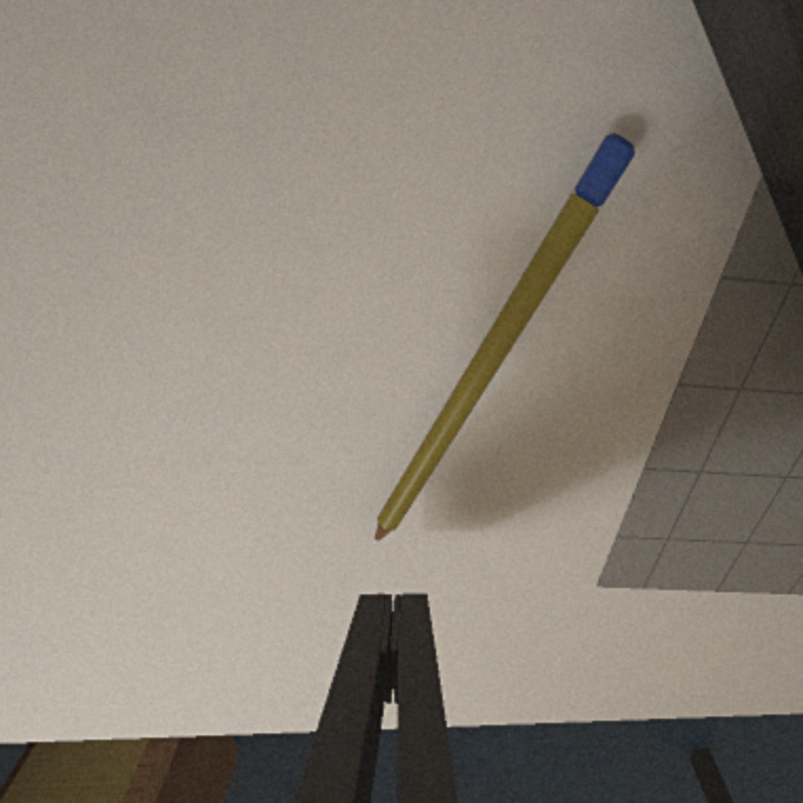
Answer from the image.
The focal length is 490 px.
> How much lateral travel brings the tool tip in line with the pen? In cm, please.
right 2.9
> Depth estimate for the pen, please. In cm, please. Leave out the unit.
11.3
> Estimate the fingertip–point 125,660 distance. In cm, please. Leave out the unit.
13.2
